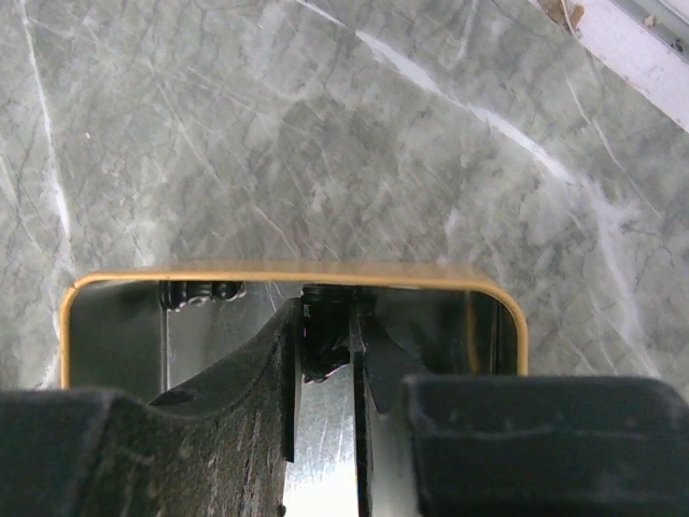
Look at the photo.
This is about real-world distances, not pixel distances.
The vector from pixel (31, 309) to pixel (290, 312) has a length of 4.5 inches.
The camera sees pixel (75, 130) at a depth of 6.8 inches.
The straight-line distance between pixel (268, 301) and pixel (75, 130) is 3.8 inches.
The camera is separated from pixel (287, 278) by 5.2 inches.
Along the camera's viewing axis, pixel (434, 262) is 5.9 inches out.
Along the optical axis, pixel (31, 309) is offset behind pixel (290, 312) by 1.7 inches.
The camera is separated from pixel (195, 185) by 6.5 inches.
